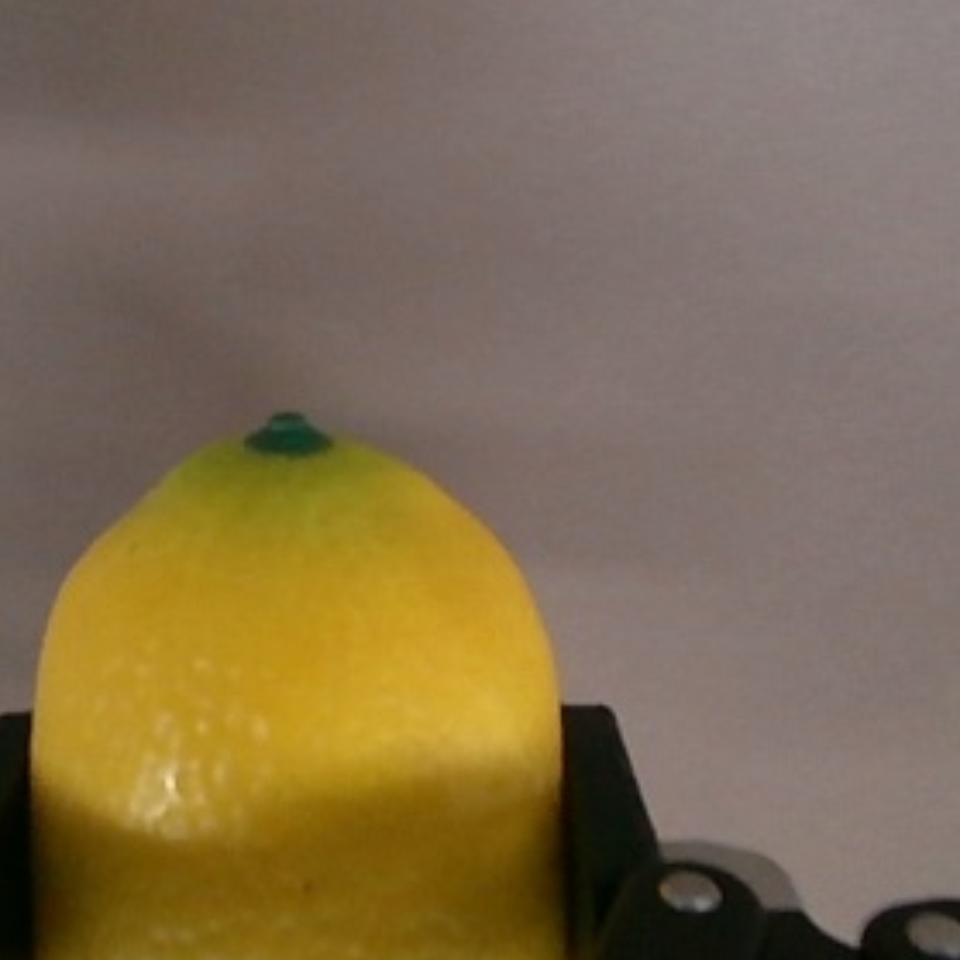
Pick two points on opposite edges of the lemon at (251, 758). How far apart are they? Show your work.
True span ≈ 5.4 cm
Edge pixels: (32, 758), (559, 758)
Span in the image = 559 − 32 = 527 px
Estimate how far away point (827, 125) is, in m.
0.232
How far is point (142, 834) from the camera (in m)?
0.125
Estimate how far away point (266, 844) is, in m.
0.121
